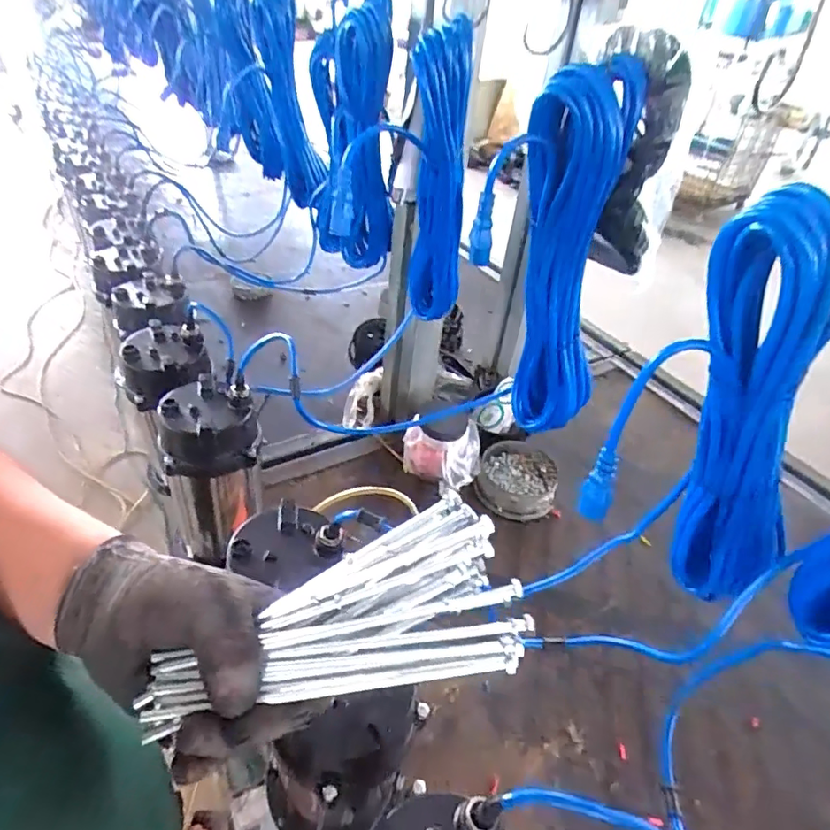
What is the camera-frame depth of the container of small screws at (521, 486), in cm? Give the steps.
Edges: (473, 481), (558, 481)
Real span across the view ≈ 15.1 cm
Span in the image = 558 − 473 = 85 px
Focal length ≈ 540 px
Depth = focal length × real span ÷ span in the image = 540 × 15.1 ÷ 85 = 95.9 cm
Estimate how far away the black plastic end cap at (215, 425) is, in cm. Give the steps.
Edges: (155, 425), (260, 425)
Real span across the view ≈ 13.4 cm
Span in the image = 260 − 155 = 105 px
Depth = focal length × real span ÷ span in the image = 540 × 13.4 ÷ 105 = 68.9 cm
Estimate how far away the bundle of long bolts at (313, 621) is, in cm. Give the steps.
Edges: (144, 737), (493, 545)
Real span across the view ≈ 21.9 cm
Span in the image = √((493 − 144)² + (737 − 545)²) = 398 px
Depth = focal length × real span ÷ span in the image = 540 × 21.9 ÷ 398 = 29.7 cm
